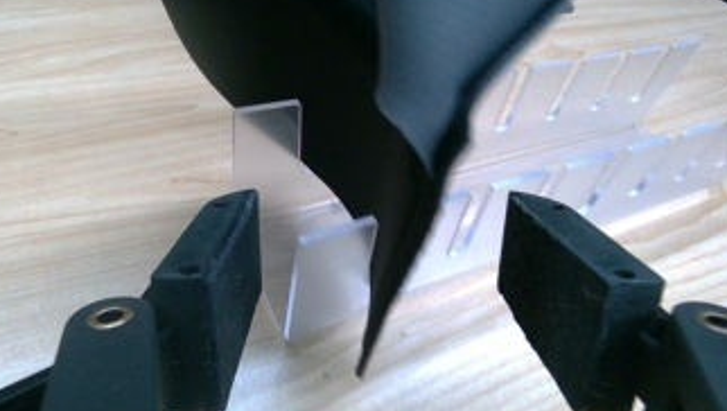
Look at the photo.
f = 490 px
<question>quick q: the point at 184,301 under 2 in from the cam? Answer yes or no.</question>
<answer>No</answer>
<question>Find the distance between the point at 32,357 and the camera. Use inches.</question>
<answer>7.9 in</answer>
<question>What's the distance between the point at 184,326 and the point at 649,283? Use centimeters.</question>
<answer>7.0 cm</answer>
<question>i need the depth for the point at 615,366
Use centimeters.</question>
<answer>7.8 cm</answer>
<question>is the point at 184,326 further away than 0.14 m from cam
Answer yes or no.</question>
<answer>No</answer>
